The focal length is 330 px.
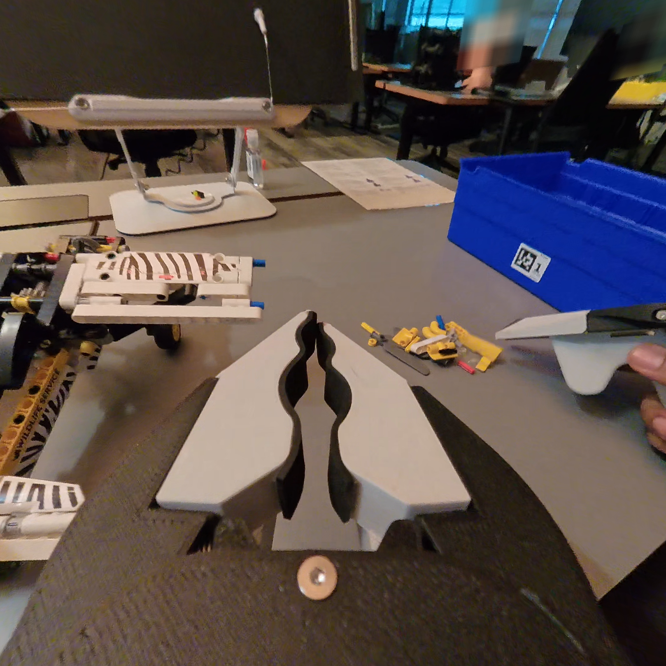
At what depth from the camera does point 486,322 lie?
351 millimetres

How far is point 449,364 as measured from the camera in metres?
0.299

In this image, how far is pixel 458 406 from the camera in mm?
263

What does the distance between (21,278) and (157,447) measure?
19.7 cm

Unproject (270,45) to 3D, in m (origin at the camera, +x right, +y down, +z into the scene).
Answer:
(-0.074, -0.329, 0.402)

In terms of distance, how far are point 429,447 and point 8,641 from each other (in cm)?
20.6

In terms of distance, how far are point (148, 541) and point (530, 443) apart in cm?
26.1

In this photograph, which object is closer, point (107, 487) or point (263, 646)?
point (263, 646)

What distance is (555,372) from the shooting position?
30.2 centimetres

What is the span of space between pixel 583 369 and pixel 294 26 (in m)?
0.474

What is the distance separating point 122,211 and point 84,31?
198 millimetres

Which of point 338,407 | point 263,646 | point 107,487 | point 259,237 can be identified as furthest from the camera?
point 259,237

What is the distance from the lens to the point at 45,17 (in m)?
0.320

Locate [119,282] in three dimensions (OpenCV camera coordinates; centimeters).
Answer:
(-12.5, -2.9, 19.2)

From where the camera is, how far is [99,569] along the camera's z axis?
0.168ft

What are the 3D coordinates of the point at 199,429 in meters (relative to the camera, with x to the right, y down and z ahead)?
(-0.032, 0.024, 0.078)

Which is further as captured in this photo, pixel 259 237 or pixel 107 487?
pixel 259 237

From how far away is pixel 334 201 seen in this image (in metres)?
0.587

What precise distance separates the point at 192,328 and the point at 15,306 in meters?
0.135

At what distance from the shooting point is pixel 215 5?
0.371m

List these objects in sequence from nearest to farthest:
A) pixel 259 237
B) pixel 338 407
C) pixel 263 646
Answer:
pixel 263 646
pixel 338 407
pixel 259 237

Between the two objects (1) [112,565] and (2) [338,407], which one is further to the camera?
(2) [338,407]

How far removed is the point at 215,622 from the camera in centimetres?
4.3
